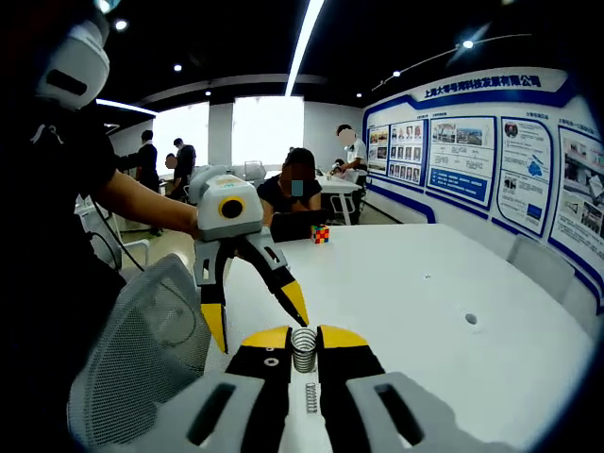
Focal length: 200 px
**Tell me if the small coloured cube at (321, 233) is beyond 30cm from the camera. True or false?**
true

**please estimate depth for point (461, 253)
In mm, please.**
about 671mm

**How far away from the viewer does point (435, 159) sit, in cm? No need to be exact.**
about 224cm

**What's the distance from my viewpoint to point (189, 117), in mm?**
about 3704mm

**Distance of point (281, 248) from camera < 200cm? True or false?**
true

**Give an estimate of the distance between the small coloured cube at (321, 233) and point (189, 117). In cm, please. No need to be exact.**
about 506cm

